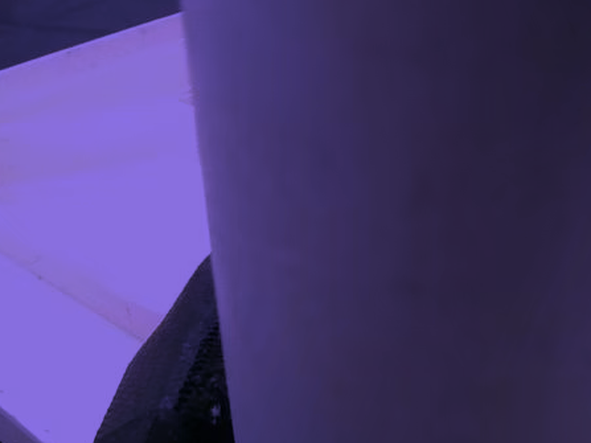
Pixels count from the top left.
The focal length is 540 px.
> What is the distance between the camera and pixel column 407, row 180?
1.6 inches.
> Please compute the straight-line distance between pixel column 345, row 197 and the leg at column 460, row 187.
0.4 inches.
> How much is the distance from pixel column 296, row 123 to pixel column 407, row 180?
0.4 inches.
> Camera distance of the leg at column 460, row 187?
1.6 inches.
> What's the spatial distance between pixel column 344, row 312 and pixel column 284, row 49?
0.9 inches.
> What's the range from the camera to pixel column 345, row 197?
1.7 inches.
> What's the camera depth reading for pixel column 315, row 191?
1.7 inches.
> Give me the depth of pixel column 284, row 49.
1.6 inches.
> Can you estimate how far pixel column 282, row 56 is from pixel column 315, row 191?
0.4 inches.
